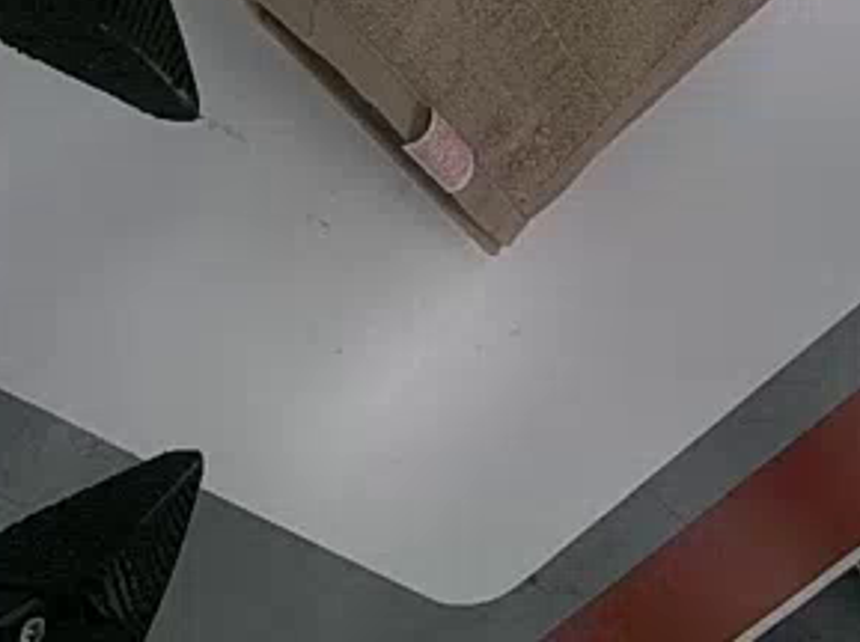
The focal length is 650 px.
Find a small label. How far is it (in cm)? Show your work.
Pixel: (444, 153)
Opposite edges: (425, 172), (459, 138)
Size in pixels = √((459 − 425)² + (172 − 138)²) = 48 px
Actual size ≈ 1.7 cm
Distance = focal length × actual size / size in pixels = 650 × 1.7 / 48 = 23.0 cm
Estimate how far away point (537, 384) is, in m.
0.333
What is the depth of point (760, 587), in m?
2.237
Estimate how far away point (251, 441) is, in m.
0.299
